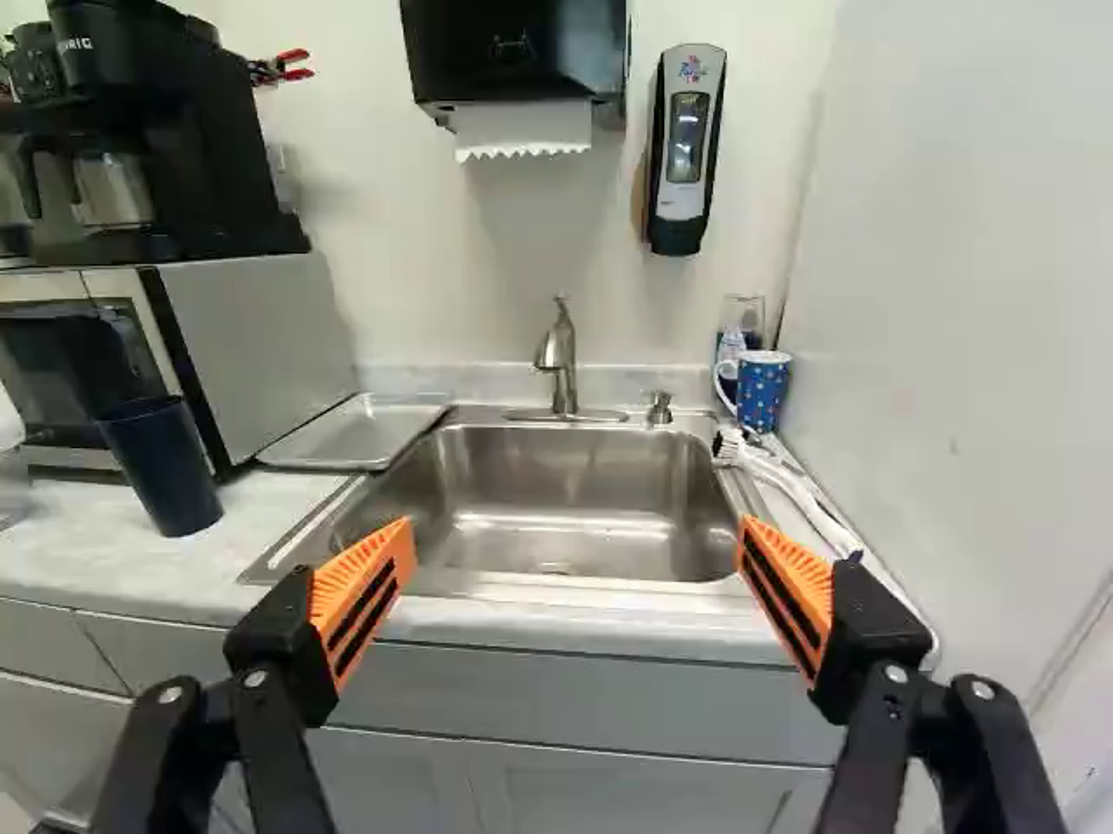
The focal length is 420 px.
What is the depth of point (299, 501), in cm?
59.6
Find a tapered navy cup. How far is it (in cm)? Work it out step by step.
Pixel: (160, 471)
Opposite edges: (134, 400), (199, 529)
Apparent span = sqrt((199 - 134)**2 + (529 - 400)**2) = 144 px
Real span ~ 18.2 cm
Depth = focal length * real span / apparent span = 420 * 18.2 / 144 = 53.1 cm
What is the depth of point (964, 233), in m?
0.36
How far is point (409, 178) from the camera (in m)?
0.80
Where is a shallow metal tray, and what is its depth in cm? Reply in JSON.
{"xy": [362, 435], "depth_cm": 80.0}
